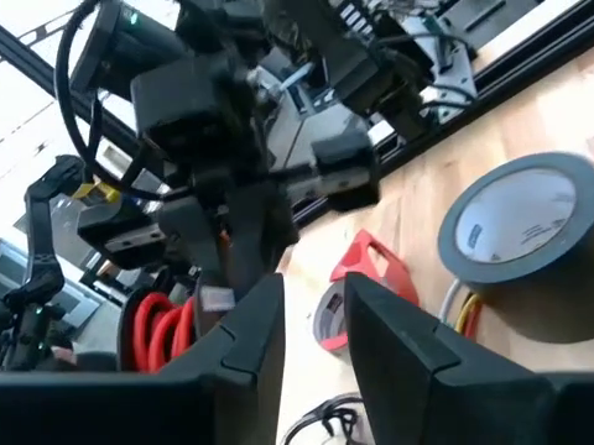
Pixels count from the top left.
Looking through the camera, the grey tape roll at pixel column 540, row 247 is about 235mm away.
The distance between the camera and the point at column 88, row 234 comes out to 239mm.
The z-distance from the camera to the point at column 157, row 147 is 212mm.
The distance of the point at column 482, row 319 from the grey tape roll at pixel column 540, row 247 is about 105mm.
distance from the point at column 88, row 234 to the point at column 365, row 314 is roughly 208mm
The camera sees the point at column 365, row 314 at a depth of 90mm.
